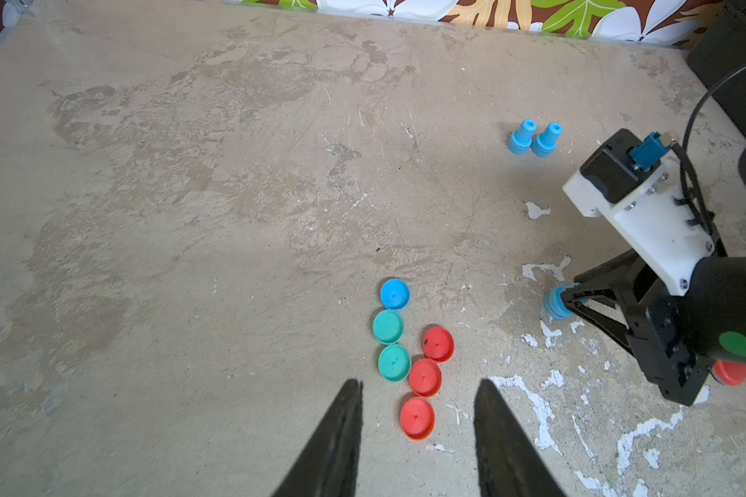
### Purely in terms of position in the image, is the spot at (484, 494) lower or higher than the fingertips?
lower

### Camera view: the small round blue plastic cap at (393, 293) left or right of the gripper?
left

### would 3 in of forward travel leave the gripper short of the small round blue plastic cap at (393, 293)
yes

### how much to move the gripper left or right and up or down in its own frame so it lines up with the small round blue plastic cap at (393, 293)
left: 0.9 in, down: 4.2 in

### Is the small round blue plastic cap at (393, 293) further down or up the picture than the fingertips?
up

